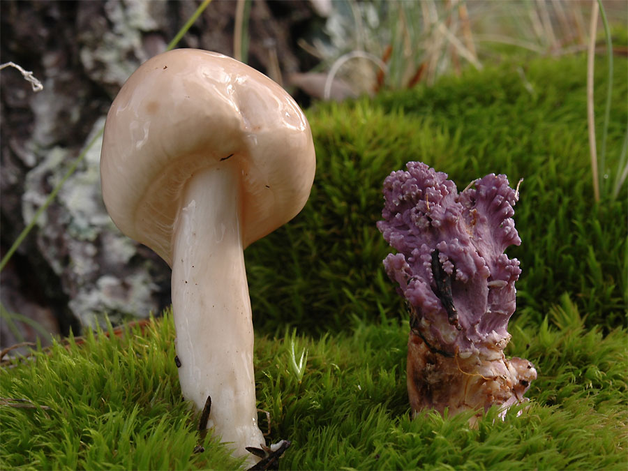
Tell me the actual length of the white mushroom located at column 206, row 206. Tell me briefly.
Maybe 111 millimeters.
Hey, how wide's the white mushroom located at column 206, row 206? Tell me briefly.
Just about 54 millimeters.
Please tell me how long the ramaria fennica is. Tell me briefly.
I'd put the ramaria fennica at 68 millimeters.
